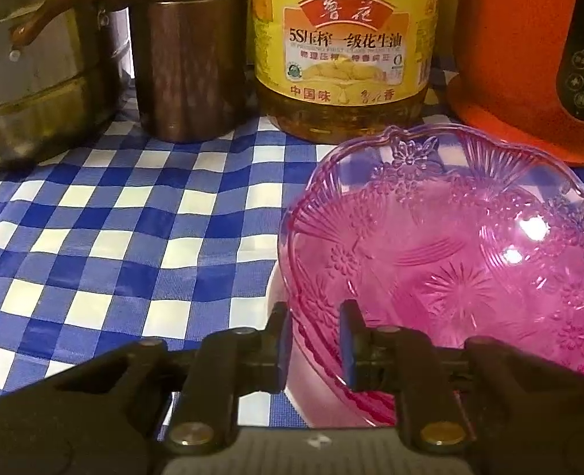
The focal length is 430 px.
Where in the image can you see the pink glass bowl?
[461, 257]

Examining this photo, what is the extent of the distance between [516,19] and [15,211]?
18.00 inches

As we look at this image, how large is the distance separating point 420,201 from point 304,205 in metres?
0.073

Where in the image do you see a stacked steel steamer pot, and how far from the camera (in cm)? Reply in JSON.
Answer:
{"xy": [3, 33], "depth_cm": 26.1}

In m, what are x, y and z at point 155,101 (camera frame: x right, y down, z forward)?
(-0.133, -0.128, 0.382)

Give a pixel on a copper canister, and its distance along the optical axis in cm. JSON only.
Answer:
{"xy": [186, 38], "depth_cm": 33.9}

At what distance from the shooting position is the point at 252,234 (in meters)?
0.303

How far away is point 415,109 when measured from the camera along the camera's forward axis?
1.223 feet

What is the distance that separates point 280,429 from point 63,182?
0.358 m

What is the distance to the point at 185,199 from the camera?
0.337 metres

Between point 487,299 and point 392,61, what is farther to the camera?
point 392,61

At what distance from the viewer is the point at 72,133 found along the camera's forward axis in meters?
0.376

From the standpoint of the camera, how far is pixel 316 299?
6.99 inches

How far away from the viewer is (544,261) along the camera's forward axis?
0.205 meters

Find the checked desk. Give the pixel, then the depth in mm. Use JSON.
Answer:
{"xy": [42, 245], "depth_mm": 291}

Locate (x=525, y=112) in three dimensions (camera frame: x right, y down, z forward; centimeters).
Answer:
(21.2, -11.2, 33.6)

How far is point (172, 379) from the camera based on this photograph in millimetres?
92

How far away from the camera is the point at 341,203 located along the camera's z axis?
0.702 ft

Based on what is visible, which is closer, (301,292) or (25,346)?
(301,292)

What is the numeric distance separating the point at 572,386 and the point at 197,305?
226 mm

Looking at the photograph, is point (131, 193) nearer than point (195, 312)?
No
